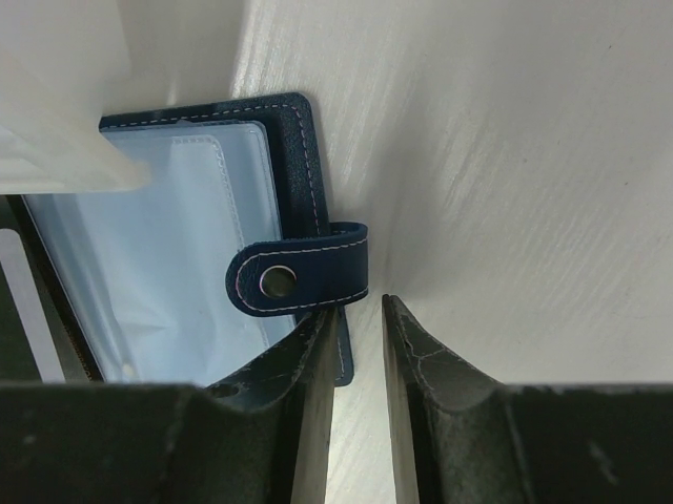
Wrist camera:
Q: Need depth of the point at 139,360 from the camera. Report lengths in centimeters.
A: 16.3
Q: Nearer to camera: the point at 386,139, or the point at 535,380?
A: point at 386,139
Q: which is nearer, the point at 312,230 or the point at 41,104
A: point at 41,104
Q: Guess how far the point at 611,341 is from the lens. Report lengths in centimeters.
A: 15.8
Q: Judging from the image, how far is the point at 370,474 from the point at 535,380? Report lengths in centimeters.
A: 8.0
